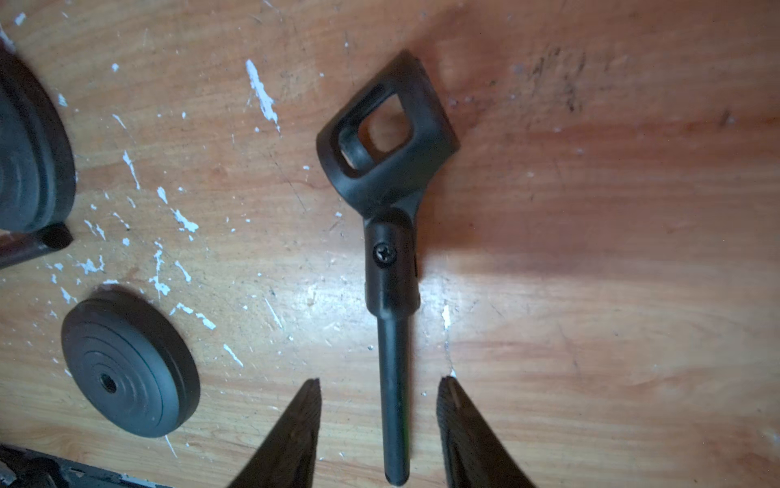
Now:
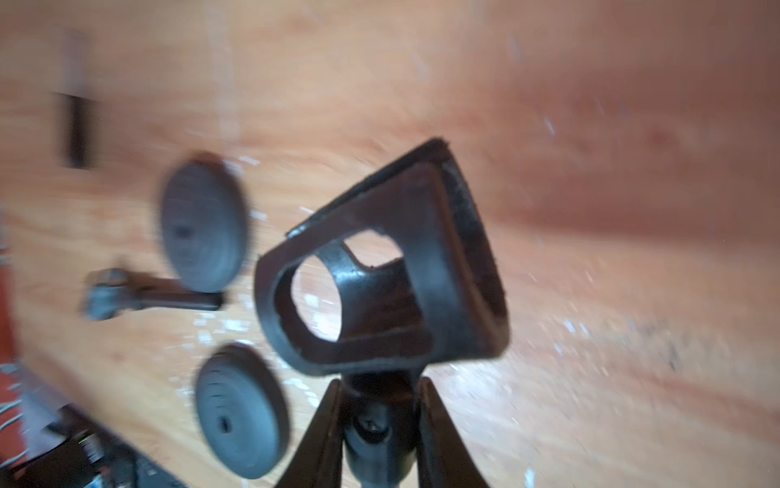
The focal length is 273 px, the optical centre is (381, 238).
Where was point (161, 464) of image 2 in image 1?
[83, 462]
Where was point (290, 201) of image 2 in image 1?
[92, 62]
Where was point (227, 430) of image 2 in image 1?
[113, 388]
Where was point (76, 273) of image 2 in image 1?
out of view
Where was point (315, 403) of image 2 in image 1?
[210, 324]
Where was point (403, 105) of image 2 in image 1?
out of view
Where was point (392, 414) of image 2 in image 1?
moved
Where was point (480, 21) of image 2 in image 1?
out of view
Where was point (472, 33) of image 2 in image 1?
out of view
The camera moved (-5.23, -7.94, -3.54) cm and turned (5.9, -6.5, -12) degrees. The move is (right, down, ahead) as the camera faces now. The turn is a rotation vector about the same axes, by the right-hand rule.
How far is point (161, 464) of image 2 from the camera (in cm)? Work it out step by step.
Match in image 1: (83, 462)
Lens distortion: small, but non-square pixels can throw off triangulation
Estimated depth ≈ 34.4 cm
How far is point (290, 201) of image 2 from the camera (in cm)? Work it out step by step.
Match in image 1: (92, 62)
Lens distortion: small, but non-square pixels can throw off triangulation
Estimated depth ≈ 21.7 cm
